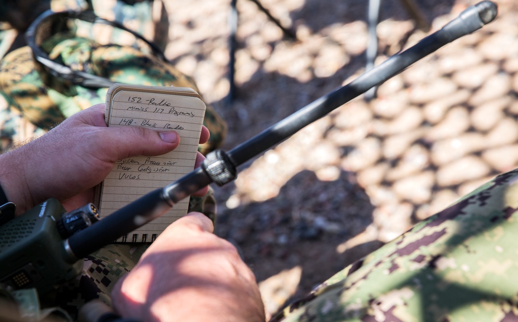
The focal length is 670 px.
[request] Give me the width of the notepad at (x=152, y=167), please.
[reply] Roughly 8.5 cm.
[request] The notepad at (x=152, y=167), length end to end?
[reply] Roughly 14.2 cm.
[request] Distance of the notepad at (x=152, y=167) from the lens?
[reply] Roughly 61.2 cm.
